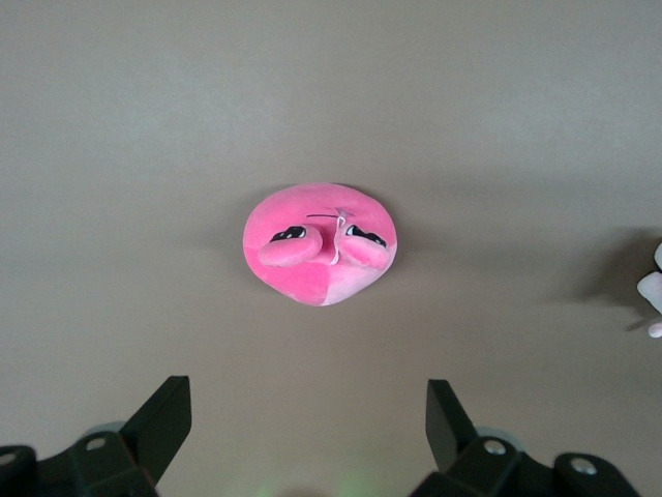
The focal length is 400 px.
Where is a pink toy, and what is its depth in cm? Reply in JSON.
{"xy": [321, 240], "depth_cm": 41.1}
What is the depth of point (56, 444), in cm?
66.0
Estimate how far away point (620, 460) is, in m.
0.64
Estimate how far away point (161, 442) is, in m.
0.13
